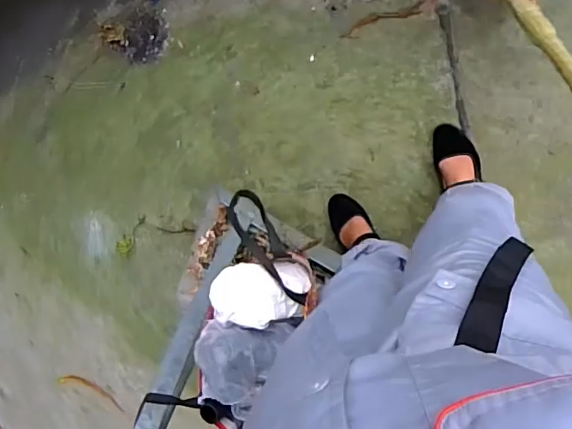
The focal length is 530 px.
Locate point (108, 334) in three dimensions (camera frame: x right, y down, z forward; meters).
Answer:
(-0.581, 0.361, 1.573)

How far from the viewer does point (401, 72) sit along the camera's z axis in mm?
1084

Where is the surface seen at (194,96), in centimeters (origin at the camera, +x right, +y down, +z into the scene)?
(-23.4, -28.1, 126.5)

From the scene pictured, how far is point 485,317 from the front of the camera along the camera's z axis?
0.370 meters

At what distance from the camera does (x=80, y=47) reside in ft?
4.419

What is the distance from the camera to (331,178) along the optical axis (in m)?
1.210

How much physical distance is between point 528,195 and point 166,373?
0.849 meters

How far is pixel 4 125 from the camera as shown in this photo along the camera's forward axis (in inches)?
59.82

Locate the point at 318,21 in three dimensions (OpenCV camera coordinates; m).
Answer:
(0.054, -0.423, 1.112)

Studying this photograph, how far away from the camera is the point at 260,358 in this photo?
2.125 feet

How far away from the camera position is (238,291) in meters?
0.658

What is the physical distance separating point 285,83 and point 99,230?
27.86 inches

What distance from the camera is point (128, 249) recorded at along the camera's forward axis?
57.43 inches

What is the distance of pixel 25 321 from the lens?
5.685ft
